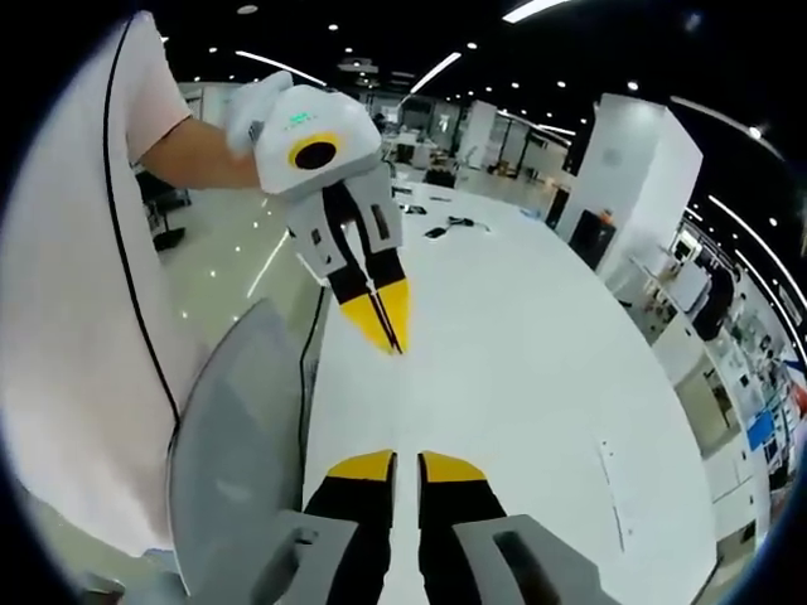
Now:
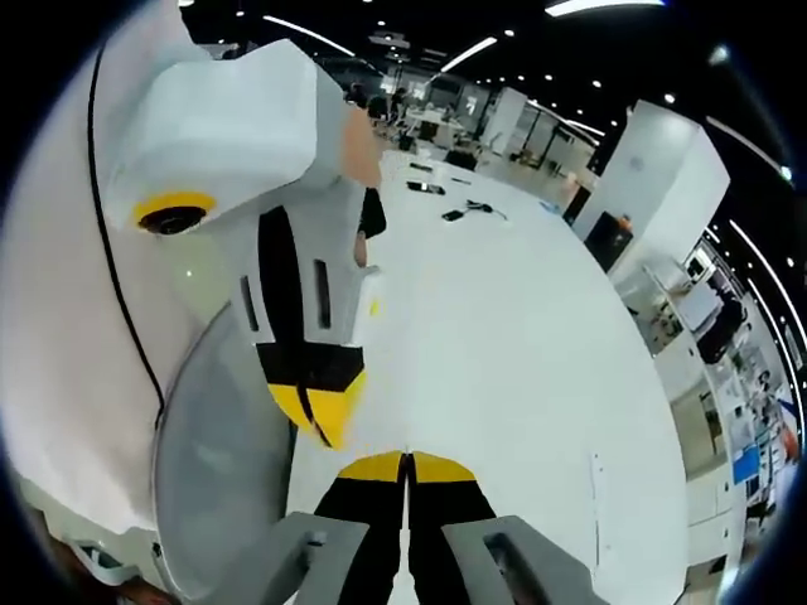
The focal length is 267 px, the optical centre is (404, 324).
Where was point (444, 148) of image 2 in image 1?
[421, 168]
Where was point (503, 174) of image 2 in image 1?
[482, 187]
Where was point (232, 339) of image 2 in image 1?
[241, 358]
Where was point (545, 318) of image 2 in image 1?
[536, 319]
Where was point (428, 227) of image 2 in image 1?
[413, 246]
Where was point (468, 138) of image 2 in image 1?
[444, 155]
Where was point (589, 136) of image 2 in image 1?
[561, 138]
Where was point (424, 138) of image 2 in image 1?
[401, 160]
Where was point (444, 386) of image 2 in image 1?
[445, 393]
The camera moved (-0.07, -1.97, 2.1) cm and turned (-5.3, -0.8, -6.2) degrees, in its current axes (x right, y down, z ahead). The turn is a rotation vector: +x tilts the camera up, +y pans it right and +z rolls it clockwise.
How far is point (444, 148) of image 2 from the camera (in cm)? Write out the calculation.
Same point in image 1: (421, 168)
Lens distortion: too large to triangulate
Depth by eye ≈ 440.4 cm
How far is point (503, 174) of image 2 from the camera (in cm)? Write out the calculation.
Same point in image 1: (482, 187)
Lens distortion: too large to triangulate
Depth by eye ≈ 442.0 cm
